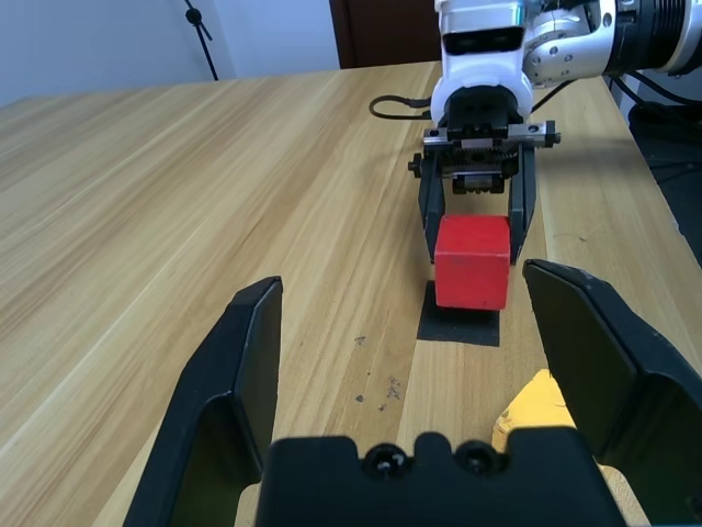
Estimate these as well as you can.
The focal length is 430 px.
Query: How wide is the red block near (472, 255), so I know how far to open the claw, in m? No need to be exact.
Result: 0.04 m.
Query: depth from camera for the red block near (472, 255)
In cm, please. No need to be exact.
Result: 23 cm.
